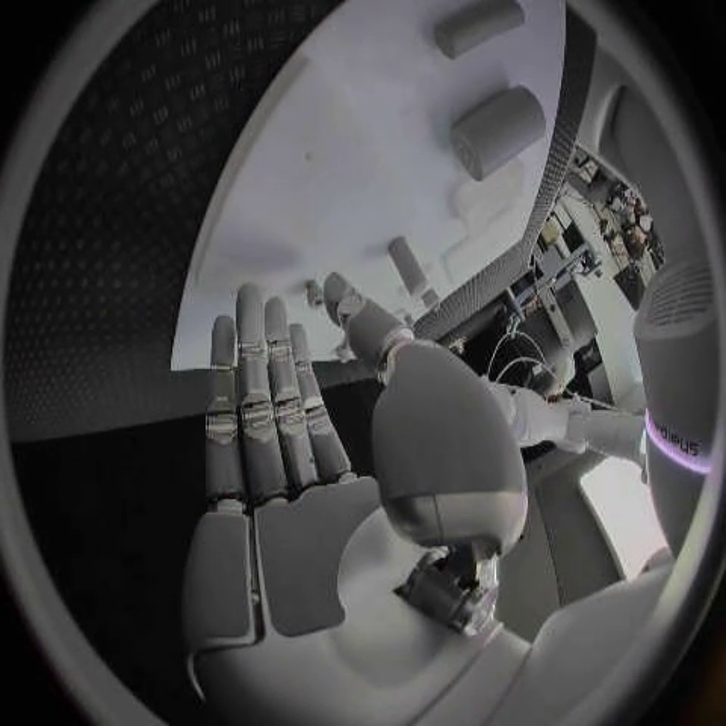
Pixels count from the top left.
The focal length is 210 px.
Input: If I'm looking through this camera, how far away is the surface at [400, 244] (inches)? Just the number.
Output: 6.1
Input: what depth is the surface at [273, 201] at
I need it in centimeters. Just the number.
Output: 8.7
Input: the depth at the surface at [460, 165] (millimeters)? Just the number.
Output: 119
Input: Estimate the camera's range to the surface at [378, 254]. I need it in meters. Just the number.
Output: 0.176
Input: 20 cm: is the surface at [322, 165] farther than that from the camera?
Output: Nope
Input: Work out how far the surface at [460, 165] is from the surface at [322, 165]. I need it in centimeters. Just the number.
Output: 11.3
